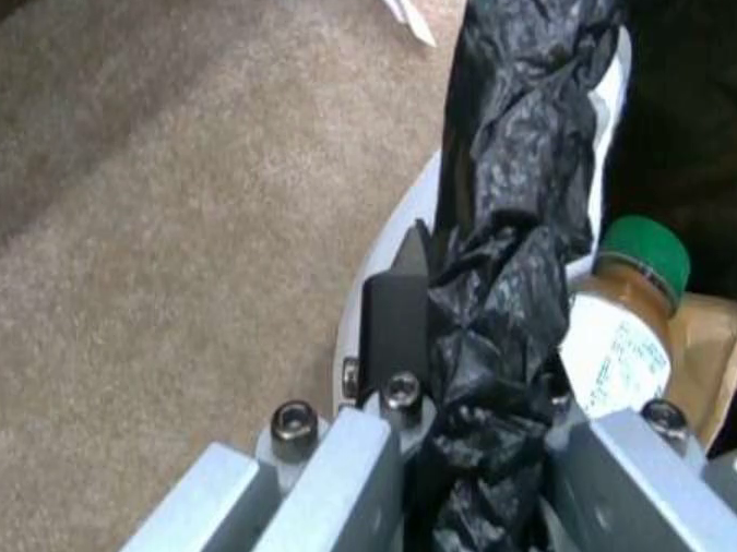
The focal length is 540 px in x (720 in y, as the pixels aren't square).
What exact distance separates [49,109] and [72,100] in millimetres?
17

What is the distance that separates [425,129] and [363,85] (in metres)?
0.066

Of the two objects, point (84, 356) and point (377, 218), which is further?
point (377, 218)

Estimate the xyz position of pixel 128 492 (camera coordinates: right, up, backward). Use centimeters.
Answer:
(-15.3, -10.4, -34.6)

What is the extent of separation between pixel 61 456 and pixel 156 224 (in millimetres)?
136

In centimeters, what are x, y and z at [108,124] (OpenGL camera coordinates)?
(-20.4, 8.9, -42.3)

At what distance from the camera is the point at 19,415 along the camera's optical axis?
0.344 metres

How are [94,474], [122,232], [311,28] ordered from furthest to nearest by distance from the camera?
[311,28] → [122,232] → [94,474]

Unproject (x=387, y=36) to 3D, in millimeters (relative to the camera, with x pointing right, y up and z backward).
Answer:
(19, 180, -530)

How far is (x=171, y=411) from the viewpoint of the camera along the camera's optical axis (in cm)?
36.7

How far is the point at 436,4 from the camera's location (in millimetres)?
565

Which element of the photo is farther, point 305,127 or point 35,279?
point 305,127

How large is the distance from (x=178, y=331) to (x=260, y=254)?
0.075m

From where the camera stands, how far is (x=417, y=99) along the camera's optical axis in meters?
0.513

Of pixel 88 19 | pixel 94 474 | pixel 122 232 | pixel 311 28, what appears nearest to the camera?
pixel 94 474

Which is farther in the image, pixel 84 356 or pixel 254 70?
pixel 254 70

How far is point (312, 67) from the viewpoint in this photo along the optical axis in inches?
19.37

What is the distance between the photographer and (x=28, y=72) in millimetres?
419

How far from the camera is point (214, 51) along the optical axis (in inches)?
18.52

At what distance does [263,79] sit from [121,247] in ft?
0.542

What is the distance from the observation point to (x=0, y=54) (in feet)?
1.374

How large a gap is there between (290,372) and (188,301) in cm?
8.4

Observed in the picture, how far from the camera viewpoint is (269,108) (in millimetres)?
466
